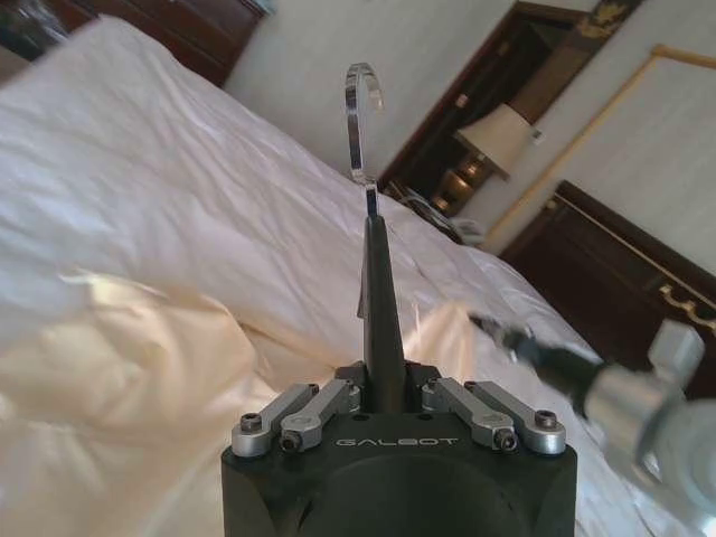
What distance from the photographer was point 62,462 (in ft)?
0.96

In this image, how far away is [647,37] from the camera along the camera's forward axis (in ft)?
7.95

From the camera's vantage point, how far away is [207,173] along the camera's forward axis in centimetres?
88.9

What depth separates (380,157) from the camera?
156.52 inches

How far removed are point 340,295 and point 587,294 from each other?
1643 mm

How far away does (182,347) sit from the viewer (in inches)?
17.02

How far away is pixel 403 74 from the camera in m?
3.62

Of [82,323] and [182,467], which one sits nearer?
[182,467]

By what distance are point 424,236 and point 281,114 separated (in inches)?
94.71

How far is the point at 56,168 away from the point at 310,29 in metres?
3.14

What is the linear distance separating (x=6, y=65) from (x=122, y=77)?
5.265 ft

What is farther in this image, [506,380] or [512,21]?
[512,21]

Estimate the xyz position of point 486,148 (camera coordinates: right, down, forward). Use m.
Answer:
(0.730, -0.733, 2.557)

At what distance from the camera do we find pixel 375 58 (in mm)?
3467

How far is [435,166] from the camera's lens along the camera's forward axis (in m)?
3.97

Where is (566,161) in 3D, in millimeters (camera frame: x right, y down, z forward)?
(1184, -647, 2520)

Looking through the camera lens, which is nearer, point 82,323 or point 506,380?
point 82,323
